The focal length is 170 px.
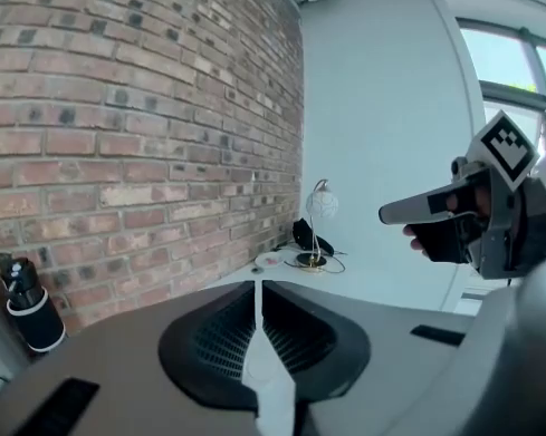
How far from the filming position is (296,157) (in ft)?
3.334

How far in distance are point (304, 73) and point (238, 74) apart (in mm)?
749

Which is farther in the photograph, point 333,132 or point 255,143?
point 333,132

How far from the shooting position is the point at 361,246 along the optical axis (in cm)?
101.0

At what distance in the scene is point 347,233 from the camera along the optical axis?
41.02 inches

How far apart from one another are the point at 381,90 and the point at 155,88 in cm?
114.4

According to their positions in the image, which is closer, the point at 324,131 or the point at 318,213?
the point at 318,213

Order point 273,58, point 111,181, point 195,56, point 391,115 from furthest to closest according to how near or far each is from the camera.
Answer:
point 391,115 → point 273,58 → point 195,56 → point 111,181

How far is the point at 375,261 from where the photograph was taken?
3.185 ft

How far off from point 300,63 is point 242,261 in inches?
52.07

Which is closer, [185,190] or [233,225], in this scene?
[185,190]

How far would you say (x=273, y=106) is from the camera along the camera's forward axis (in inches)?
28.36

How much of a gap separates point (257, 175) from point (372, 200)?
2.298 feet

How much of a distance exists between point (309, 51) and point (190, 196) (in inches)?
52.17

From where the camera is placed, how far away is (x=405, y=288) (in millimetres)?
623

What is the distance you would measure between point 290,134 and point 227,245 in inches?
28.19

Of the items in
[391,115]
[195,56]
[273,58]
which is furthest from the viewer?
[391,115]

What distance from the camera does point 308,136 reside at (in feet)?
3.439

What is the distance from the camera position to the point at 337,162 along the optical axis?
0.995m

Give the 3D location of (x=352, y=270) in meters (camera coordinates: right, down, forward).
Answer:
(0.382, 0.256, 0.776)

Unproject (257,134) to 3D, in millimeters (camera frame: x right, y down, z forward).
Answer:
(-64, -359, 667)

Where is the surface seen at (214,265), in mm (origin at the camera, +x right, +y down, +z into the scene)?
(-213, 182, 598)

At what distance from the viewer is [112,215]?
289mm
